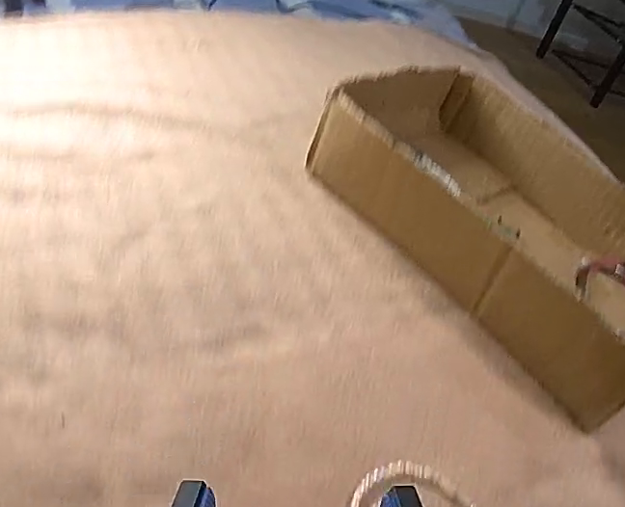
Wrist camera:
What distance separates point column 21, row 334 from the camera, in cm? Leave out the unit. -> 25.3
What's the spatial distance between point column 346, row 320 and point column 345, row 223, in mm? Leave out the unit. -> 81
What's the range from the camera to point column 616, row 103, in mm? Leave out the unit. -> 1935
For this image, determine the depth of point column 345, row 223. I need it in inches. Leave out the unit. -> 14.8
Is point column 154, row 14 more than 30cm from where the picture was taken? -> Yes
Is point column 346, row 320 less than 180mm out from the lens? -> No
